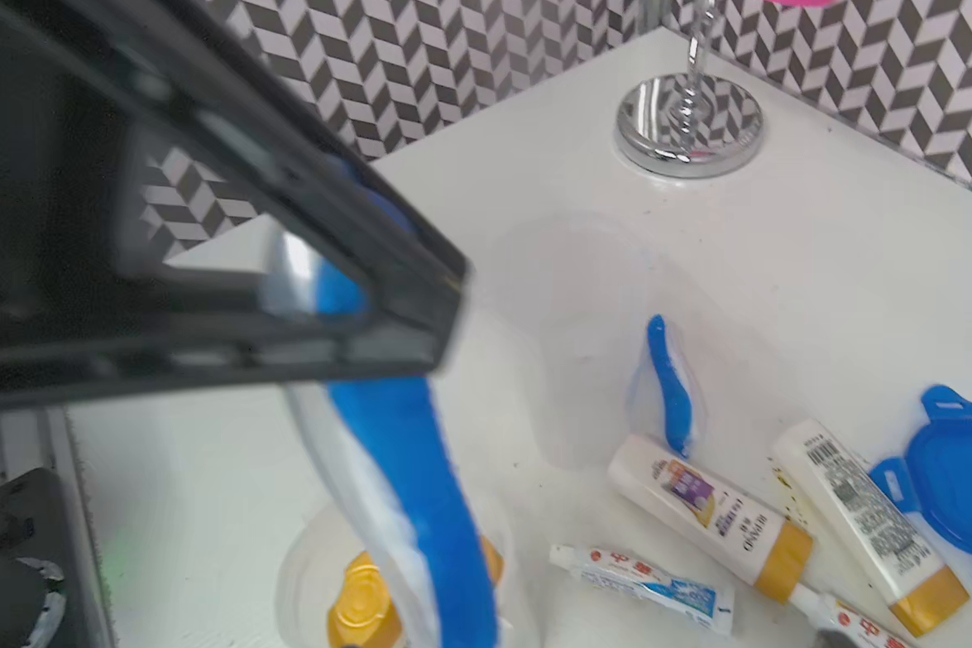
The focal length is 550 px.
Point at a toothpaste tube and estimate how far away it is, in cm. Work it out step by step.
Position in the image: (604, 568)
Edges: (550, 554), (732, 613)
Size in the image = √((732 - 550)² + (613 - 554)²) = 191 px
Physical size ≈ 10.3 cm
Distance = focal length × physical size / size in the image = 550 × 10.3 / 191 = 29.7 cm
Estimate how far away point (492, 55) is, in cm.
62.1
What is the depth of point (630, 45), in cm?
68.8
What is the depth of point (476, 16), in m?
0.583
